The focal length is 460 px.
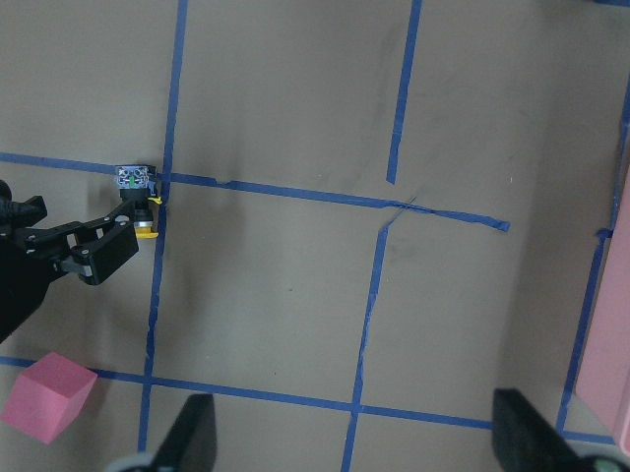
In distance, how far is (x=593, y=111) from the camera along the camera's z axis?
1.582 ft

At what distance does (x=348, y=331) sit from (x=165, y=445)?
0.410m

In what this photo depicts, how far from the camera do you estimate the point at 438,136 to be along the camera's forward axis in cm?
48.8

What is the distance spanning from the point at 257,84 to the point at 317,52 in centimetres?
7.1

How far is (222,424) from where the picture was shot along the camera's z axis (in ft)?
1.738

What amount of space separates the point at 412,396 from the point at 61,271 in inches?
15.07

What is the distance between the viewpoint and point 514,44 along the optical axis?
1.562 feet

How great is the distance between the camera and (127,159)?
0.499m

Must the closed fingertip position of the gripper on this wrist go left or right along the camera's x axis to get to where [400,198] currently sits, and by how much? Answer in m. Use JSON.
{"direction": "right", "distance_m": 0.079}

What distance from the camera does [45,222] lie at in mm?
508

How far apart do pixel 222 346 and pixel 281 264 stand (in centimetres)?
11.7

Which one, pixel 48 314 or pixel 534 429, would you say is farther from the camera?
pixel 48 314

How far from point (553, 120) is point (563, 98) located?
0.080 feet

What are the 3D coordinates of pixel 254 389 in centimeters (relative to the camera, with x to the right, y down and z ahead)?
(-7.1, 17.5, 52.4)

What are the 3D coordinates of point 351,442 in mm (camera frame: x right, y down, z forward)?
(41, 237, 528)

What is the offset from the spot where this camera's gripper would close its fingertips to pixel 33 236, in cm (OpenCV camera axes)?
(-22.6, -5.9, 18.5)

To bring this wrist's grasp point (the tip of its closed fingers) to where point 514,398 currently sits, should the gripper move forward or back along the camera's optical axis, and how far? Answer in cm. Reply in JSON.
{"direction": "back", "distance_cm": 2.5}

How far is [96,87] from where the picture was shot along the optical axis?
0.490m

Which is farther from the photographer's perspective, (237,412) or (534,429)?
(237,412)

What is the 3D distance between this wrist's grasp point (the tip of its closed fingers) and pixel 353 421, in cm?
39.7

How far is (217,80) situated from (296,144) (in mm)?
108

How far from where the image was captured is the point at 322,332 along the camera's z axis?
51.5cm

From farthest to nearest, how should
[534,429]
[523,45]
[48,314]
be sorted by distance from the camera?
[48,314]
[523,45]
[534,429]

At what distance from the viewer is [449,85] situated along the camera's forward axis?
1.582ft

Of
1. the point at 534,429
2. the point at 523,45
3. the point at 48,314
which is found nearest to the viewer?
the point at 534,429

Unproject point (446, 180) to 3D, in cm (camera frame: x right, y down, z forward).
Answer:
(14.0, -6.2, 49.3)

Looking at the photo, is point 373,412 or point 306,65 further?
point 373,412
